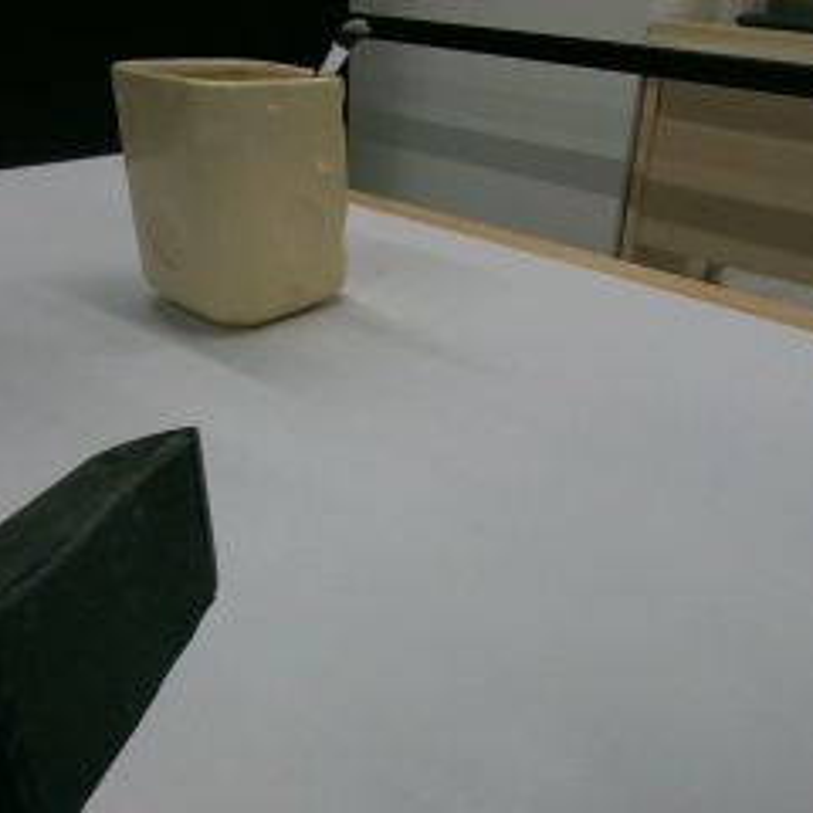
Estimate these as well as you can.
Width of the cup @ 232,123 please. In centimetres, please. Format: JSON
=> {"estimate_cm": 10}
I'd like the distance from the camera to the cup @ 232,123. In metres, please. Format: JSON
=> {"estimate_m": 0.30}
